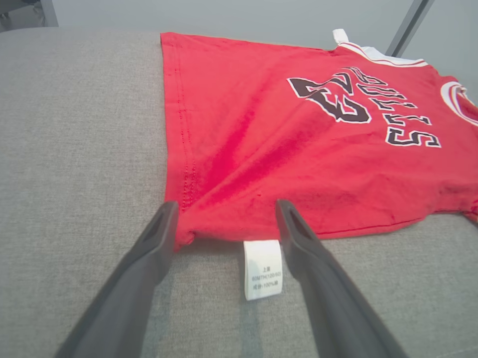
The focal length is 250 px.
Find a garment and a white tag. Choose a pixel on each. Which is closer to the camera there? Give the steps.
Garment: pixel (338, 131), depth ~ 22.5 cm
White tag: pixel (263, 255), depth ~ 13.7 cm
Comparison: 13.7 < 22.5
Closer to the camera: white tag
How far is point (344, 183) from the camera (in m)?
0.18
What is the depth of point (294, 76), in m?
0.29
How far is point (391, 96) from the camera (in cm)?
29.1
